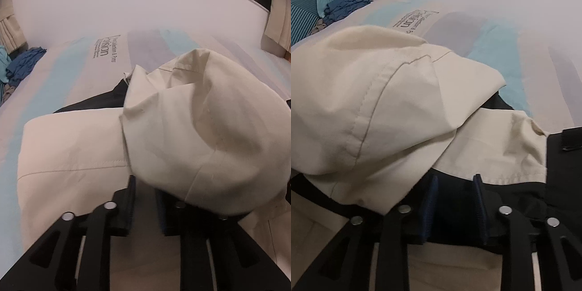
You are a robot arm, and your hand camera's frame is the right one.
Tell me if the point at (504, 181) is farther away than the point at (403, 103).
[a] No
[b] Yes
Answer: b
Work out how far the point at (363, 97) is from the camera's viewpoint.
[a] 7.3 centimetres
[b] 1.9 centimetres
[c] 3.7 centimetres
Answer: a
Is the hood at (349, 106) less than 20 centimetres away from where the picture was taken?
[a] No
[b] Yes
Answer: b
